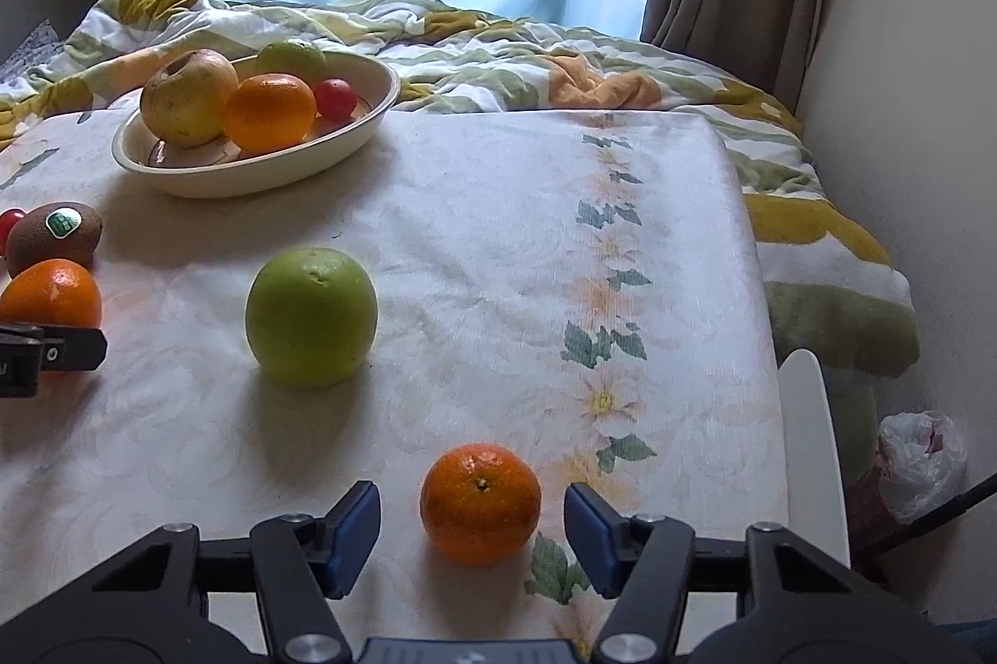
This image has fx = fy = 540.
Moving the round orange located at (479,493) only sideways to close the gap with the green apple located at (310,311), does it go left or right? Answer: Left
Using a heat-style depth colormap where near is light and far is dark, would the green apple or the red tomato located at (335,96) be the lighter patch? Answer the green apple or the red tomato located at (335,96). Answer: The green apple
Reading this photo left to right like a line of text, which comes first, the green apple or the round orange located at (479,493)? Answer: The green apple
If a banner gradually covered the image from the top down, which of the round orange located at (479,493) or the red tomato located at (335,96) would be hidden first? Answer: The red tomato
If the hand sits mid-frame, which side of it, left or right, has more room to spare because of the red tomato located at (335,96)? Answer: Right
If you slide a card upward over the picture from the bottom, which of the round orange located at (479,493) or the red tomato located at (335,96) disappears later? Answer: The red tomato
